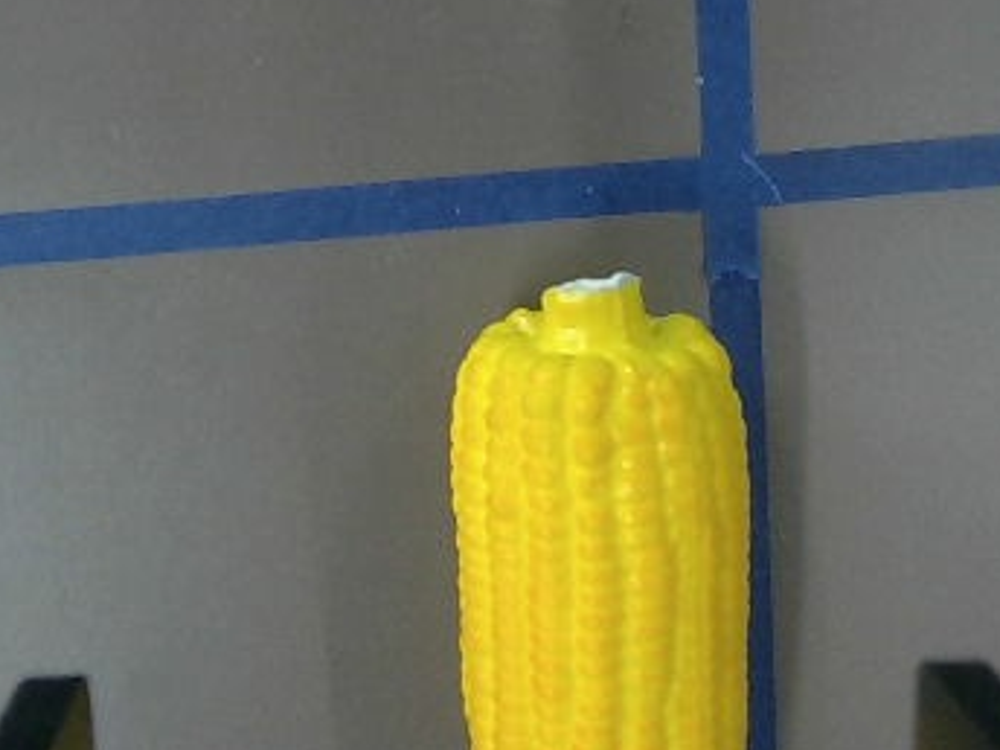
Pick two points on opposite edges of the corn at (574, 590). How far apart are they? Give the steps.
Actual size ~ 4.9 cm
Edge pixels: (460, 590), (748, 590)
Size in the image = 748 - 460 = 288 px
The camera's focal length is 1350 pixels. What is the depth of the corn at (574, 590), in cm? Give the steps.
Depth = focal length * actual size / size in the image = 1350 * 4.9 / 288 = 23.0 cm
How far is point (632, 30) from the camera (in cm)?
25.0
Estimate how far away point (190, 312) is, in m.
0.256
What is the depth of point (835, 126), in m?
0.253
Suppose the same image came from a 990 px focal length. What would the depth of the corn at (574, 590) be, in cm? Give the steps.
Depth = focal length * actual size / size in the image = 990 * 4.9 / 288 = 16.8 cm
